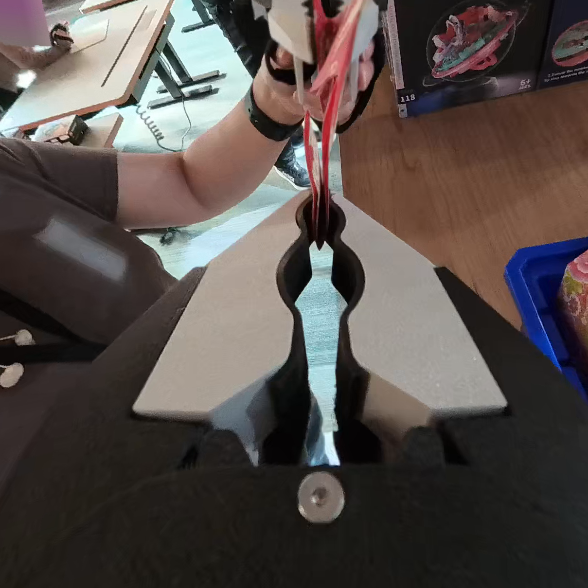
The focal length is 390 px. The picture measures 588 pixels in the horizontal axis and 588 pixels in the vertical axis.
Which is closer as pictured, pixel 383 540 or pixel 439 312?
pixel 383 540

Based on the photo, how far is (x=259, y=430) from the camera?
78mm

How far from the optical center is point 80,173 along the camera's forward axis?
0.417 m

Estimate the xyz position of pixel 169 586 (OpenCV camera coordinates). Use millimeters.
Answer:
(-13, 31, 51)

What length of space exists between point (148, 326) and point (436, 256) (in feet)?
1.133

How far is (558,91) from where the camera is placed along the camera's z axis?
1.369ft

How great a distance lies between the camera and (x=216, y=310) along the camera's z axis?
87 mm

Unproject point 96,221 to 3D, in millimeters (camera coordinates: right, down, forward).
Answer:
(-205, -82, 423)

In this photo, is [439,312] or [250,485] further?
[439,312]

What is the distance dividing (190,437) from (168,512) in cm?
1.2

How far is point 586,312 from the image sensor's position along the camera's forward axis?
0.226 m

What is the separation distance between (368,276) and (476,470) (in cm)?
4.5

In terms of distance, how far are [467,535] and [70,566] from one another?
4.6 cm

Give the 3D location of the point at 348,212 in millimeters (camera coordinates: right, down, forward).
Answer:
(17, -26, 114)

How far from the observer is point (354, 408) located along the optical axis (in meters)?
0.082

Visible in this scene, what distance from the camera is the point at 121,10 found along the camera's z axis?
236.9 cm

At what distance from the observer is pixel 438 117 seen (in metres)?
0.460

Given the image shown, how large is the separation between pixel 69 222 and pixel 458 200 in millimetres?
399

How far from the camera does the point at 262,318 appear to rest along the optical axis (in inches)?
3.32

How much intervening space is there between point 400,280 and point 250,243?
0.041 meters
